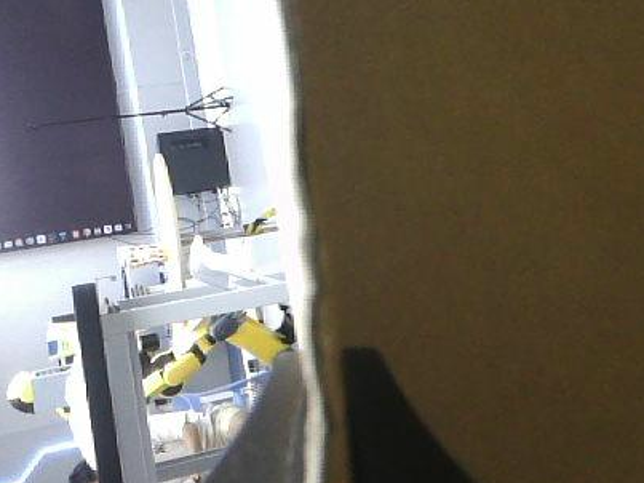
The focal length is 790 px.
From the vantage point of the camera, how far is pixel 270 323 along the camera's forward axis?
4.976 m

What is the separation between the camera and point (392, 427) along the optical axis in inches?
3.67

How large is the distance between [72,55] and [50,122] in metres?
0.532

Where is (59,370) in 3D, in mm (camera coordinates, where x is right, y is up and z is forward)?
(-1121, -549, 3430)

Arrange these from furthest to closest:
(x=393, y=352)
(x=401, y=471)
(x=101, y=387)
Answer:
(x=101, y=387)
(x=393, y=352)
(x=401, y=471)

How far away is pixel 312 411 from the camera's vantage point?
0.099 metres

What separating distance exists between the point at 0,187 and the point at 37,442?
1.829 meters

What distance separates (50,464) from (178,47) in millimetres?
3221

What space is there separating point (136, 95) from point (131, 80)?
0.112 m

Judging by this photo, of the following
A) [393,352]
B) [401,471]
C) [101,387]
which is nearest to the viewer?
[401,471]

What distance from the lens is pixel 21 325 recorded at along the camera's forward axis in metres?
5.711

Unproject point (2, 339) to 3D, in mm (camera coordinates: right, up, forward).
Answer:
(-2262, -693, 5675)

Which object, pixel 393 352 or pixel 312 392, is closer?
pixel 312 392

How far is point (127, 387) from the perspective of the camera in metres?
1.996

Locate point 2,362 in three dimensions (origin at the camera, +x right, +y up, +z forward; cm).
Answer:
(-225.7, -85.0, 567.3)

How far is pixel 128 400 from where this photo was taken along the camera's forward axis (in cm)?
199.6

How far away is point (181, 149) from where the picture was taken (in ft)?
19.528

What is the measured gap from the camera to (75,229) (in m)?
5.781

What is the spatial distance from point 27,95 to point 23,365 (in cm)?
194.1

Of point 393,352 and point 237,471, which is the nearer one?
point 237,471

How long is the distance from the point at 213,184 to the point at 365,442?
19.688 feet

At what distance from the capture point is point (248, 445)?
91mm
